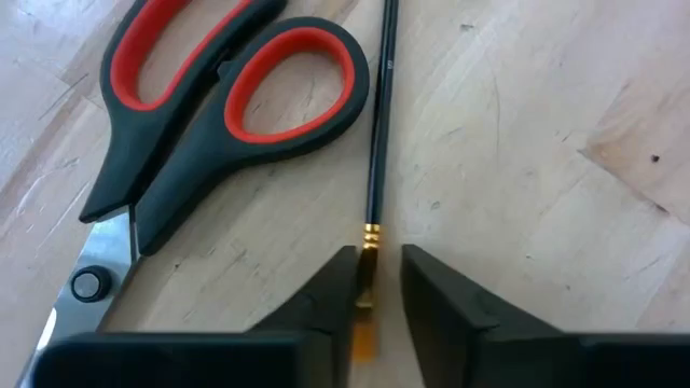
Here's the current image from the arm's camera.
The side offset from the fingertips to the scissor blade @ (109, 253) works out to 8 cm left.
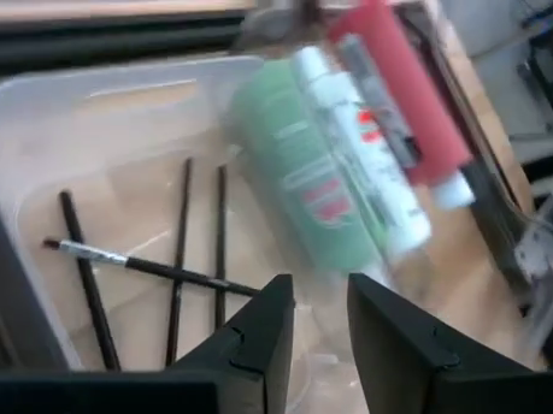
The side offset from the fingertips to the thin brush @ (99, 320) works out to 10 cm left.
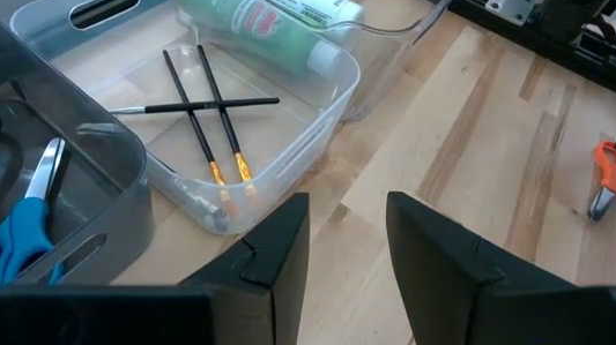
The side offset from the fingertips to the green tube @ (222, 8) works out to 9 cm left.
